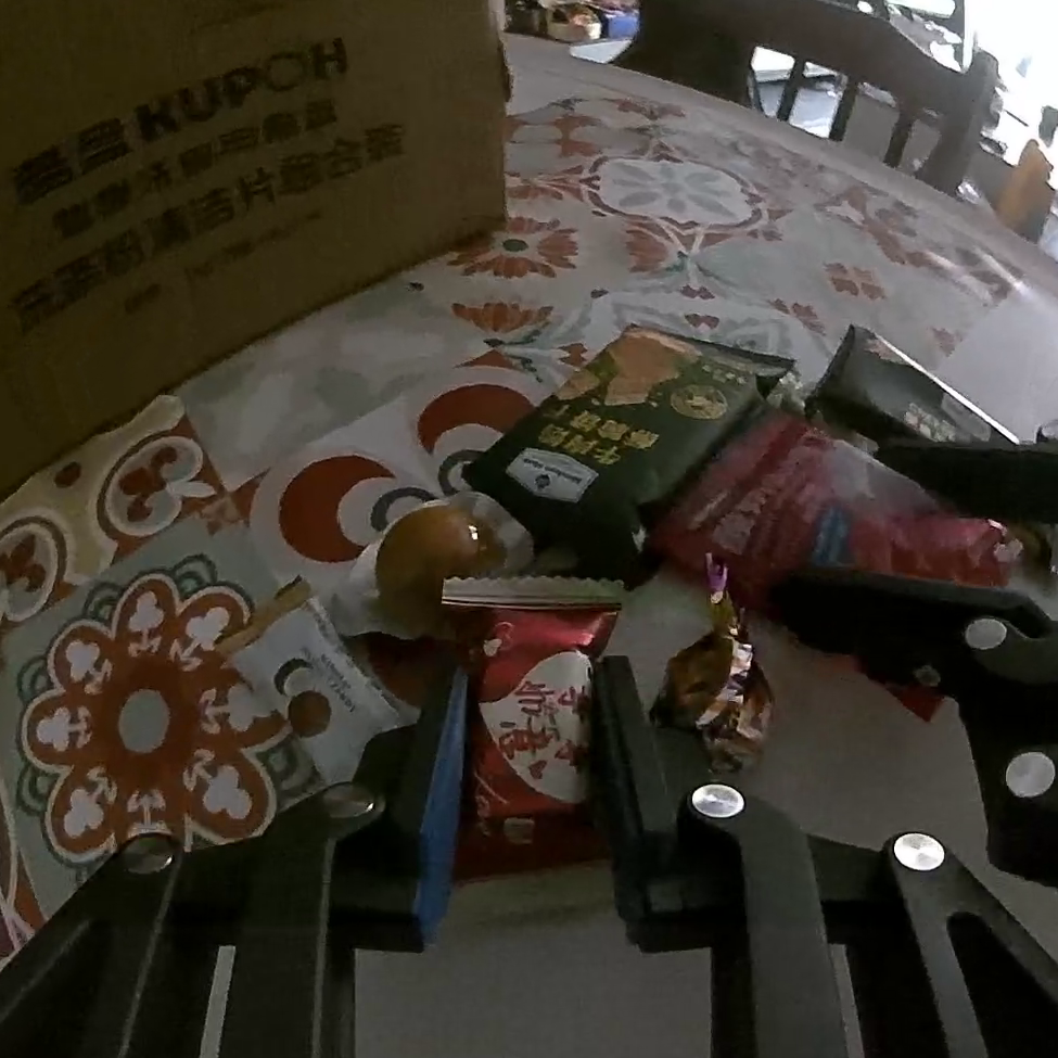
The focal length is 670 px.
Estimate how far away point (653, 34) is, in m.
0.53
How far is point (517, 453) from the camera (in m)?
0.16
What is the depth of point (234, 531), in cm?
16.1
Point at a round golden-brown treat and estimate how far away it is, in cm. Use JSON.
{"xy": [438, 540], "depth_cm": 13.9}
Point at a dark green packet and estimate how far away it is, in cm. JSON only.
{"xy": [625, 433], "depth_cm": 15.7}
